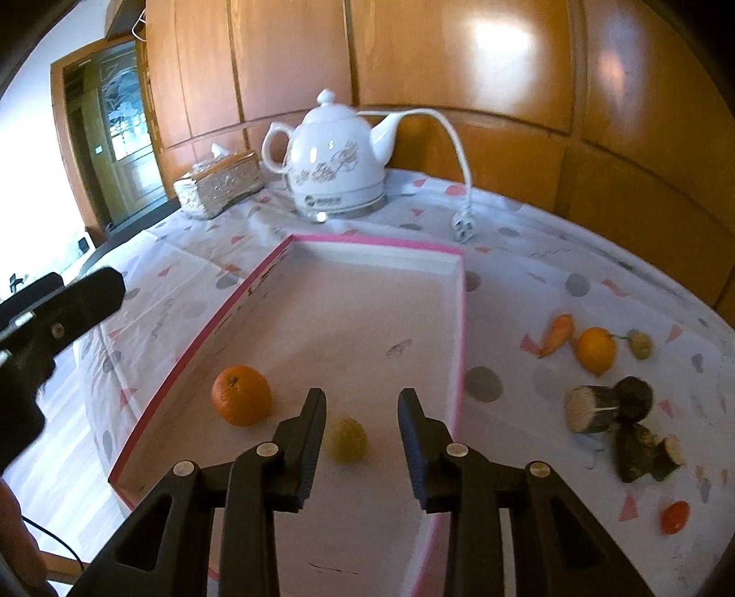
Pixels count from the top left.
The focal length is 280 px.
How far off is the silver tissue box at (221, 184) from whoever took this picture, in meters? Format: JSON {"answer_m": 0.467}
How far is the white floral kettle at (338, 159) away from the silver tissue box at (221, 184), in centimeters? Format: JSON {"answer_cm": 28.8}
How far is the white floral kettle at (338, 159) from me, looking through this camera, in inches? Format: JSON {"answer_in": 13.1}
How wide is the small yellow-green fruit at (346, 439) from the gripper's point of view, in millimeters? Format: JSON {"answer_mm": 21}
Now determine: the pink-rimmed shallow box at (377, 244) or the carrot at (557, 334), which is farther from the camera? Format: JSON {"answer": "pink-rimmed shallow box"}
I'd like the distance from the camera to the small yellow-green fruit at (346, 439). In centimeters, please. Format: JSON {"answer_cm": 14.3}
